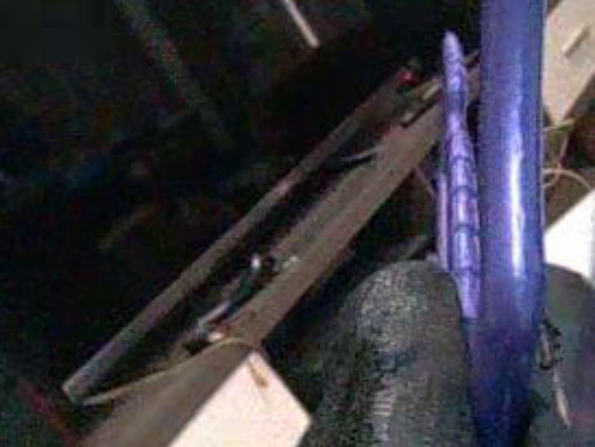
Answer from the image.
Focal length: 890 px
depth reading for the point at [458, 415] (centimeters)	7
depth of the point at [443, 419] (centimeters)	7
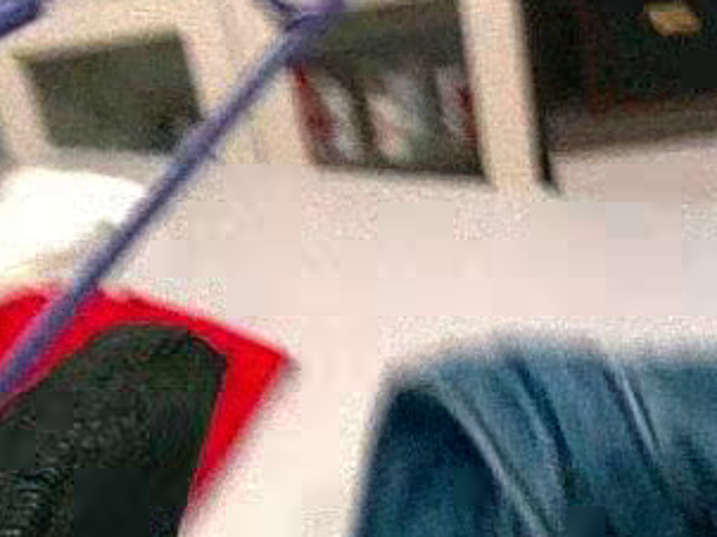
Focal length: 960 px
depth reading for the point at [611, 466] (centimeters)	21
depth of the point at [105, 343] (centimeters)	9
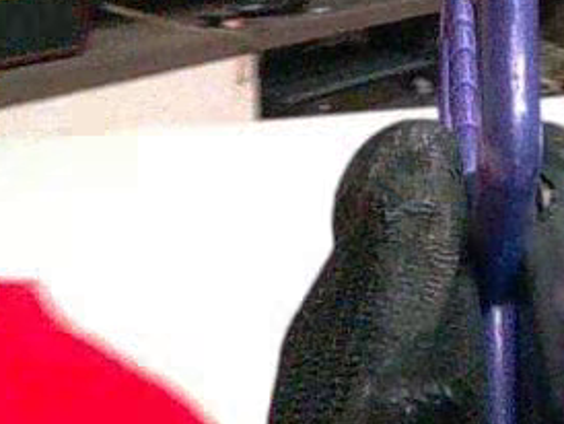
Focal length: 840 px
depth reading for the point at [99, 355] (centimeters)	39
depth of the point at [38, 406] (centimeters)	36
